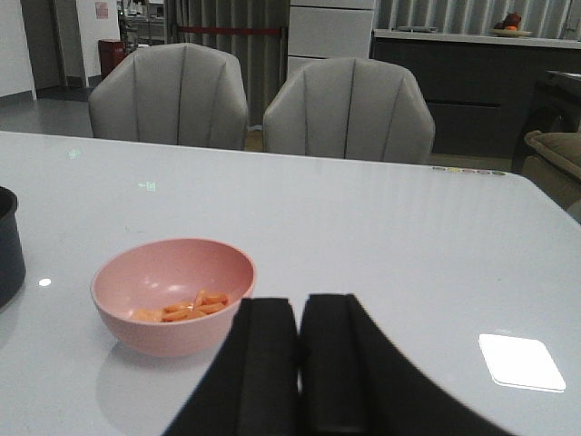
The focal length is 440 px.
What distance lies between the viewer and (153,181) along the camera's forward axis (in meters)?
0.755

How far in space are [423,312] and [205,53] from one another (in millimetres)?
1168

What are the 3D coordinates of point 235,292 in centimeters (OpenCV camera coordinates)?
(-5.6, 8.0, 42.8)

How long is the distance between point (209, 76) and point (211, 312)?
3.555ft

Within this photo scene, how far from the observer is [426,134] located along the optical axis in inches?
47.22

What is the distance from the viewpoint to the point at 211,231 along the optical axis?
59.5 centimetres

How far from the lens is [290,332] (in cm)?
9.8

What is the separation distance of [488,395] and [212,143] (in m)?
1.143

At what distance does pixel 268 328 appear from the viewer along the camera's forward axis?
99mm

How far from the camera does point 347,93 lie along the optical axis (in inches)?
52.09

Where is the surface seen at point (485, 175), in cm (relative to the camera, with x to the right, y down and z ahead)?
(36.7, -6.3, 85.8)

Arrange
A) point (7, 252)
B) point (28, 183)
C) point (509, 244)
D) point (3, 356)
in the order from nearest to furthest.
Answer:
1. point (3, 356)
2. point (7, 252)
3. point (509, 244)
4. point (28, 183)

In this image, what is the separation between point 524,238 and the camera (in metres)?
0.619

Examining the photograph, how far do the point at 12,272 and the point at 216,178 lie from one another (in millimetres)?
390

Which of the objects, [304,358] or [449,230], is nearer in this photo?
[304,358]

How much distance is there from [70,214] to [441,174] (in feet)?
2.098

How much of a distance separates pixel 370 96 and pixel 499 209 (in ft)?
2.229

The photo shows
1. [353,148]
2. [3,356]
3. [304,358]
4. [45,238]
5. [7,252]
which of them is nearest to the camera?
[304,358]

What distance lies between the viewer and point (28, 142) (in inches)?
36.34

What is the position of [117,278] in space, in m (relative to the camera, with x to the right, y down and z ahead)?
(-0.157, 0.062, 0.397)

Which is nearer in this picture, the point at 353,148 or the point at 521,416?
the point at 521,416

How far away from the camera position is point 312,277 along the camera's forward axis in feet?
1.640

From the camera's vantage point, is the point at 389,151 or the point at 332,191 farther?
the point at 389,151
